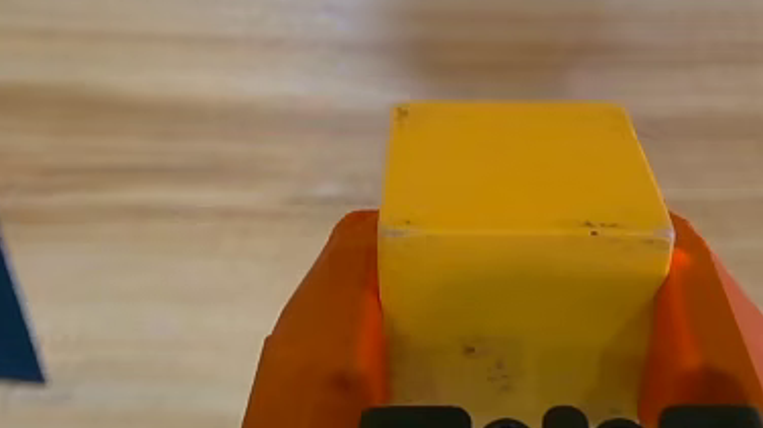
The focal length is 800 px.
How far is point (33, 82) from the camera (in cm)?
18.2
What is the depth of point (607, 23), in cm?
17.7
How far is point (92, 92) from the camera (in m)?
0.18
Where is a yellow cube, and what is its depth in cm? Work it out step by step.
Position in the image: (526, 232)
Opposite edges: (380, 264), (668, 264)
Apparent size = 668 - 380 = 288 px
Actual size ≈ 4.1 cm
Distance = focal length * actual size / apparent size = 800 * 4.1 / 288 = 11.4 cm
